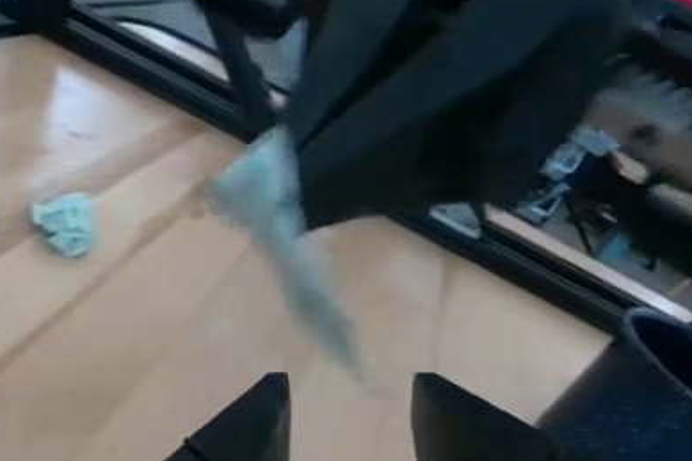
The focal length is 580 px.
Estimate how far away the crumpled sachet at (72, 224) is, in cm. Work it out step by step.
Physical size: about 3.1 cm
Opposite edges: (35, 229), (95, 222)
Apparent size = sqrt((95 - 35)^2 + (229 - 222)^2) = 60 px
Distance = focal length * physical size / apparent size = 580 * 3.1 / 60 = 30.0 cm
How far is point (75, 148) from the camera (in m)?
0.386
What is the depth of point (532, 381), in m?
0.392
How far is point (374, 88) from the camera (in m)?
0.123
